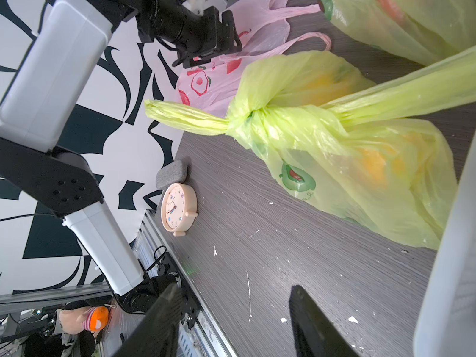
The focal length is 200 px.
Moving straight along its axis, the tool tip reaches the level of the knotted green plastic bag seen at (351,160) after 8.3 cm.
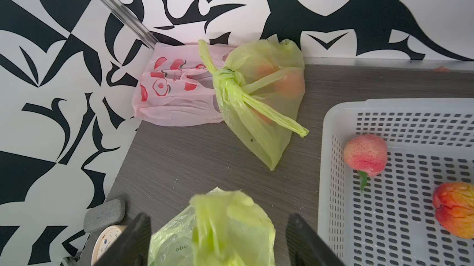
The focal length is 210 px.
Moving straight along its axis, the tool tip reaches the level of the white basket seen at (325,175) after 17.6 cm.
